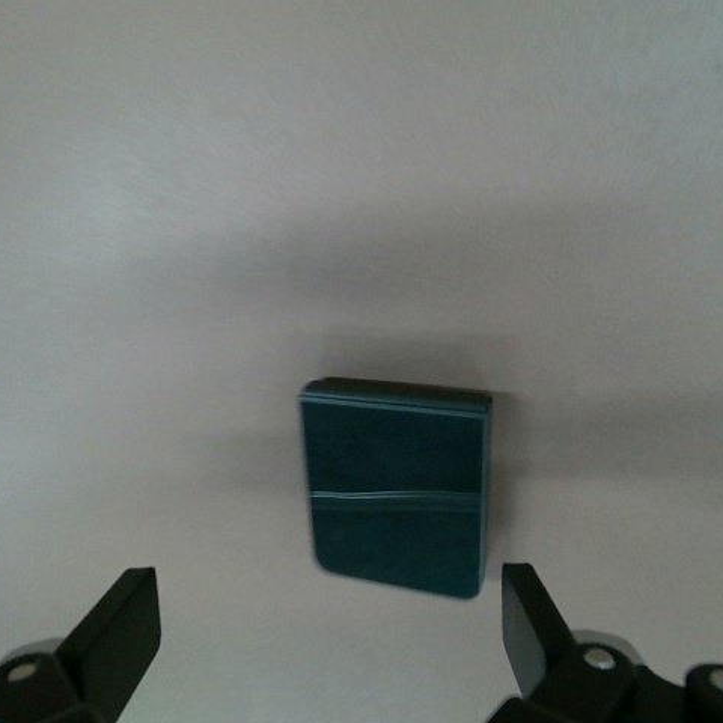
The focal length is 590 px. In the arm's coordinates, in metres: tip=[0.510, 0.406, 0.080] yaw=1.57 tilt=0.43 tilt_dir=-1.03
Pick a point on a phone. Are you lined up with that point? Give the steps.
Phone: at (395, 491)
Where the gripper would land: (390, 486)
Error right in the image ≈ 0.002 m
Error up in the image ≈ -0.002 m
Image right, in the arm's axes = (cos(yaw), sin(yaw)) = (cos(1.57), sin(1.57)) = (0.001, 1.000)
Image up, in the arm's axes = (-sin(yaw), cos(yaw)) = (-1.000, 0.001)
Move = error right × image right + error up × image up = 0.002 × (0.001, 1.000) + (-0.002) × (-1.000, 0.001) = (0.002, 0.002) m
New position = tip + move = (0.510, 0.406) + (0.002, 0.002) = (0.512, 0.408) m
Length of the move = √(0.002² + 0.002²) = 0.003 m
Lined up (within 0.02 m)? 0.003 < 0.02, so yes
